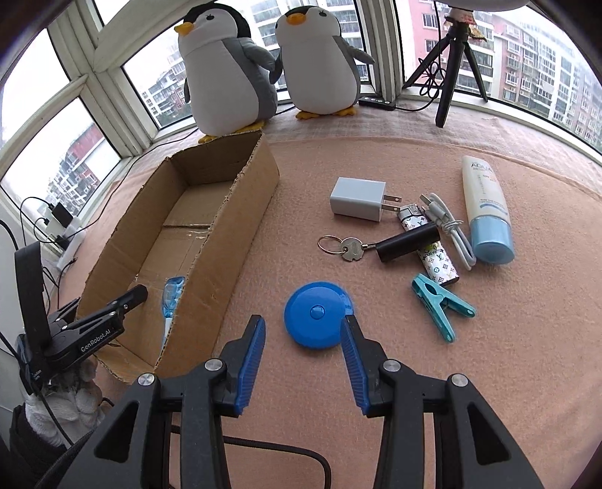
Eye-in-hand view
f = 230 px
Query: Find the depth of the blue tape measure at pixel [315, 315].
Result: 16 centimeters
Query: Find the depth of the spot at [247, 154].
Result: 25 centimeters
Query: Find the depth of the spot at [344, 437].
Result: 12 centimeters
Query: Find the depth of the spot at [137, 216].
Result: 24 centimeters
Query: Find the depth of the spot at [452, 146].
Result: 24 centimeters
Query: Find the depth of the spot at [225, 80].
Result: 29 centimeters
